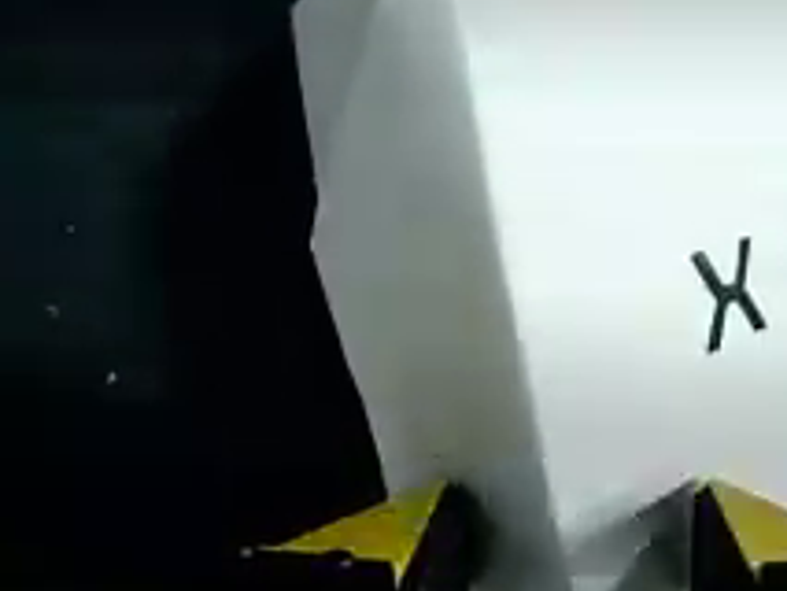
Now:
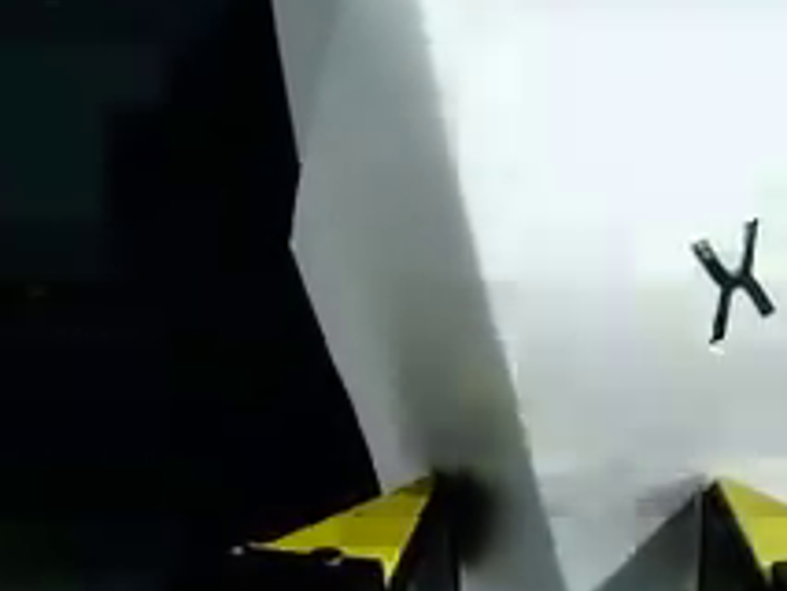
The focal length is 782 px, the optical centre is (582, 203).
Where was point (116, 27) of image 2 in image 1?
[127, 58]
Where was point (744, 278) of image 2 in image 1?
moved
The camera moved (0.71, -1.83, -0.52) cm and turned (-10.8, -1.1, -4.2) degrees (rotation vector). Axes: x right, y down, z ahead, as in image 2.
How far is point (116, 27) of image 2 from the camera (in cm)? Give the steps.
Match in image 1: (127, 58)
Lens distortion: too large to triangulate
Estimated depth ≈ 10.1 cm
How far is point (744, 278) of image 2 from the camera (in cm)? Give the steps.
Match in image 1: it moved, so can't triangulate
Estimated depth ≈ 11.5 cm
